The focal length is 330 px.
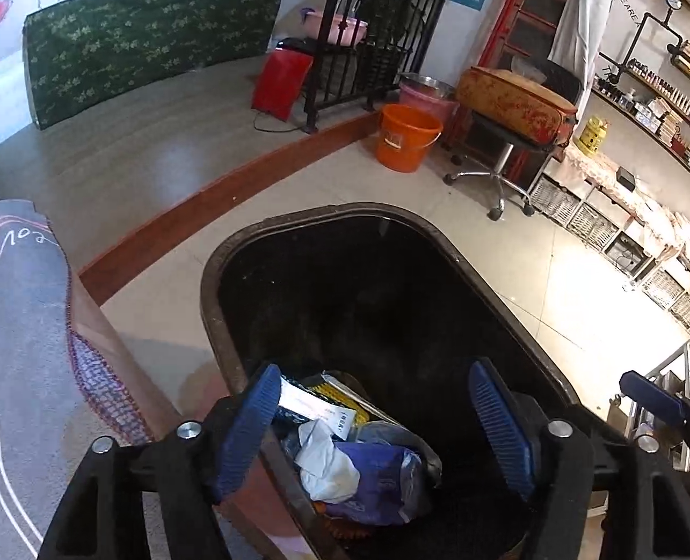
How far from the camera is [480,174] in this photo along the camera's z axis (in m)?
1.414

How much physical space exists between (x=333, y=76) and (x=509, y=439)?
153.6 cm

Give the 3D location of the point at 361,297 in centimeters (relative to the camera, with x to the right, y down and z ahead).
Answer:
(1.7, 1.9, 34.6)

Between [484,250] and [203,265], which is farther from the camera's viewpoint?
[484,250]

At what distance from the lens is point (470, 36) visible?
140.9 cm

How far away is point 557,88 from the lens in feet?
3.626

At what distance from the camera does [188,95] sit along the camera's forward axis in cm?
140.1

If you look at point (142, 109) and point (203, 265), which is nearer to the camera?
point (203, 265)

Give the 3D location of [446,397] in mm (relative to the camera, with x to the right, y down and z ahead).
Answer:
(101, 120, 309)

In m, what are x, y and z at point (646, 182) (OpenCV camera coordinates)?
(1.642, -0.553, 1.186)

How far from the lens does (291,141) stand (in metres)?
1.204

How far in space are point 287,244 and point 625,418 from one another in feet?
3.991

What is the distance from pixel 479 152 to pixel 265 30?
5.994ft

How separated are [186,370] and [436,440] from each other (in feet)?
2.047

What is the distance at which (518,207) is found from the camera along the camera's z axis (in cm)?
147.8

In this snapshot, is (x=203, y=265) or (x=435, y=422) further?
(x=203, y=265)

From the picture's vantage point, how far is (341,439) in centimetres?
36.3

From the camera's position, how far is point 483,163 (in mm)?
1583

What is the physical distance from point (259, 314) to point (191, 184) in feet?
2.790

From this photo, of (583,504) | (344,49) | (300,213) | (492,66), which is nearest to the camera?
(583,504)

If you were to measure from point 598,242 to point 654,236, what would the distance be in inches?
13.24

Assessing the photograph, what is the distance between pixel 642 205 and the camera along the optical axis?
1095mm

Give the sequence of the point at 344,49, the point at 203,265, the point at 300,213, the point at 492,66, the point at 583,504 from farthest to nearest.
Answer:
the point at 492,66, the point at 344,49, the point at 203,265, the point at 300,213, the point at 583,504
